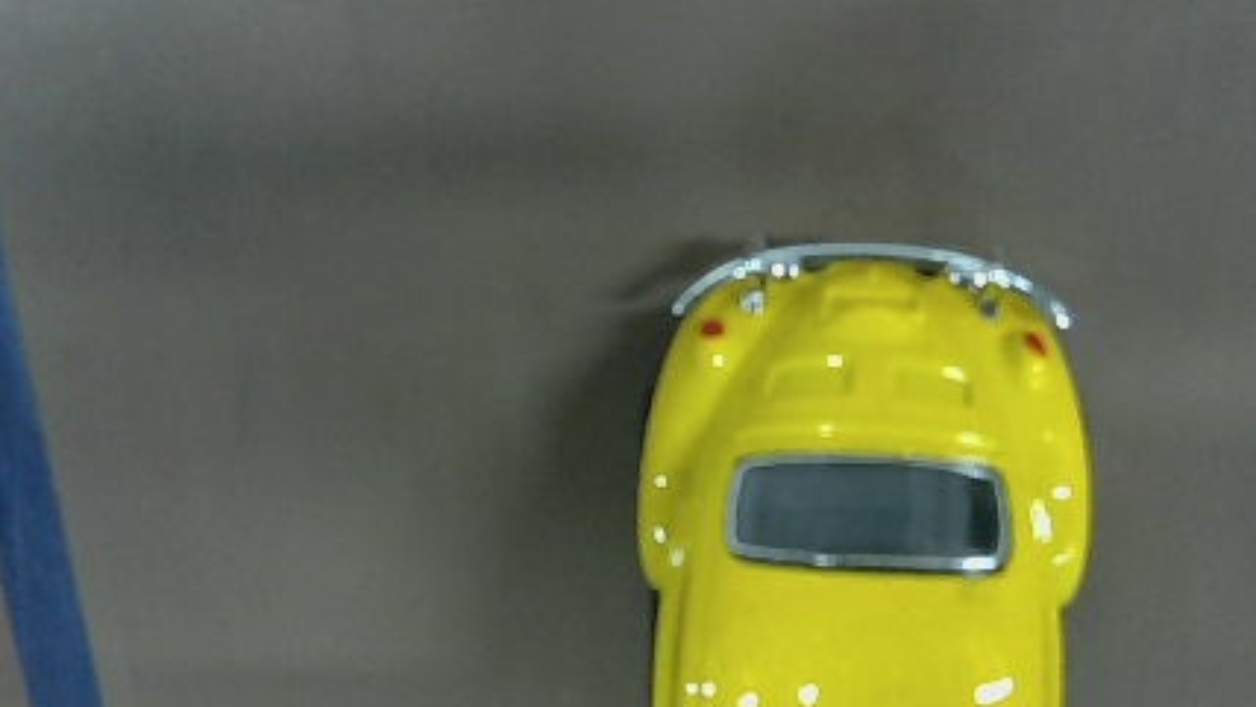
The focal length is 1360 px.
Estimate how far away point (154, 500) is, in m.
0.171
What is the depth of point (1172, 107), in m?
0.144
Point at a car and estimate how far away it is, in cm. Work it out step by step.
Pixel: (867, 482)
Opposite edges: (655, 662), (1060, 662)
Apparent size = 1060 - 655 = 405 px
Physical size ≈ 4.0 cm
Depth = focal length × physical size / apparent size = 1360 × 4.0 / 405 = 13.4 cm
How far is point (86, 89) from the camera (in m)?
0.153
